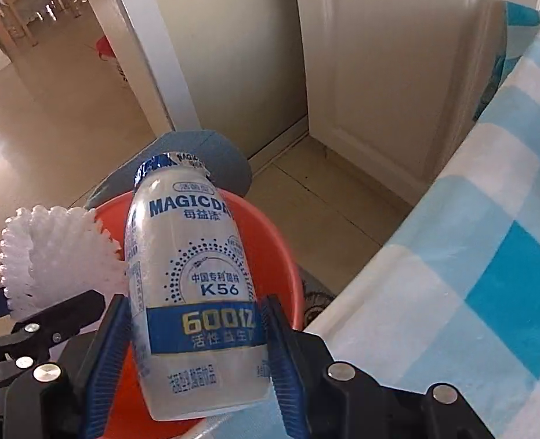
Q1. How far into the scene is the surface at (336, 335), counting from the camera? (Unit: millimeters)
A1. 136

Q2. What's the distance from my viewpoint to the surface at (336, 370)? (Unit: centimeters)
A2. 8.0

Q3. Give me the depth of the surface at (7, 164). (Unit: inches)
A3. 44.4

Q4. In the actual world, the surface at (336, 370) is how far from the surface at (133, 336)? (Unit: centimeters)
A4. 6.2

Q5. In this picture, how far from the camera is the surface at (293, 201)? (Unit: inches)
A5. 34.5

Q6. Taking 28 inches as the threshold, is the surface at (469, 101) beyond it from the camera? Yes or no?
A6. no

